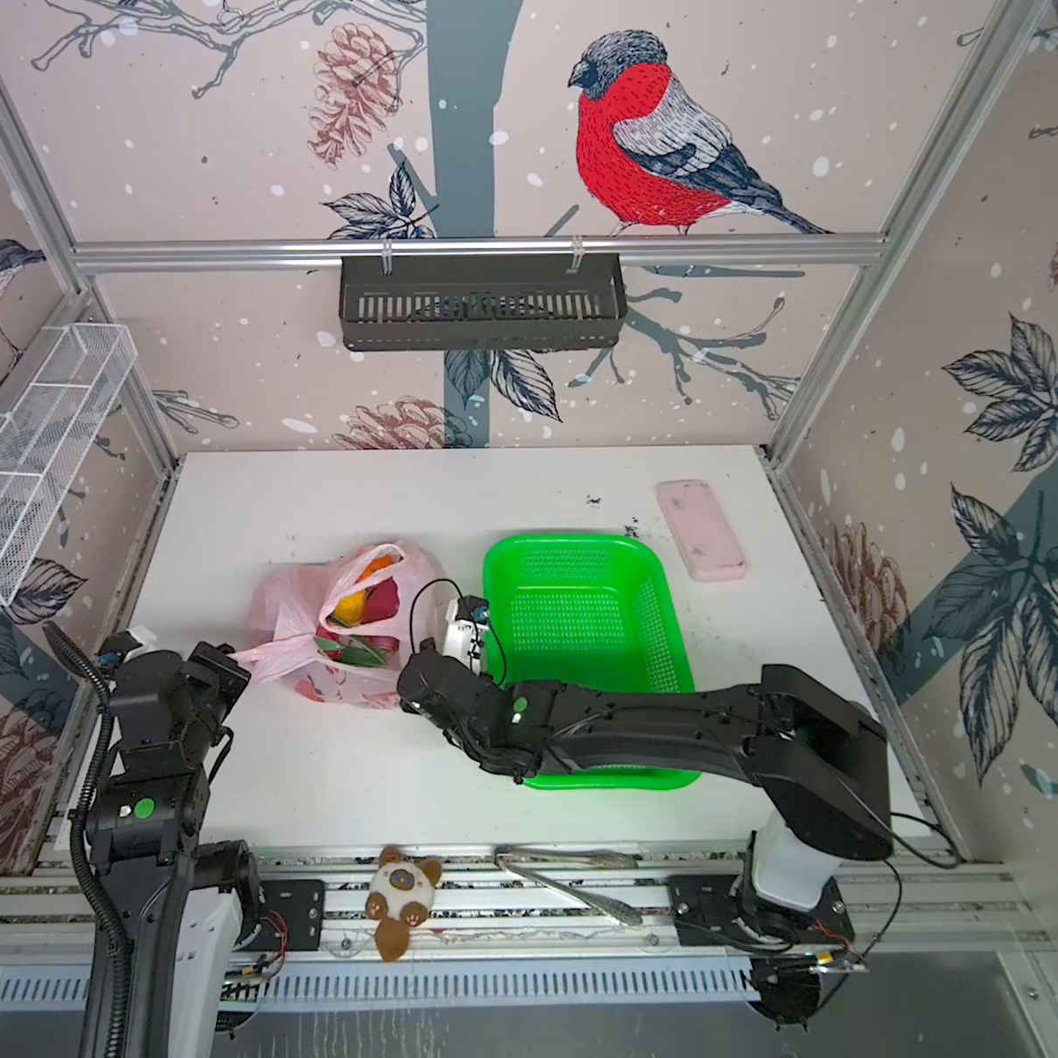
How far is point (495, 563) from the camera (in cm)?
97.7
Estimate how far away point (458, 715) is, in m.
0.612
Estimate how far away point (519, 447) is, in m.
1.283
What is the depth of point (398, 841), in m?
0.811
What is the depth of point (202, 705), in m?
0.641
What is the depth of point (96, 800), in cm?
54.2
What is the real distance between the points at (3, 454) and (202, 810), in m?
0.523
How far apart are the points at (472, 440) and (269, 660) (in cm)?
66.4
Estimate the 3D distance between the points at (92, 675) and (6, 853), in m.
0.489
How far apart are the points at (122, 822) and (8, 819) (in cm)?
46.1
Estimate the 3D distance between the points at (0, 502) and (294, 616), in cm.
37.0
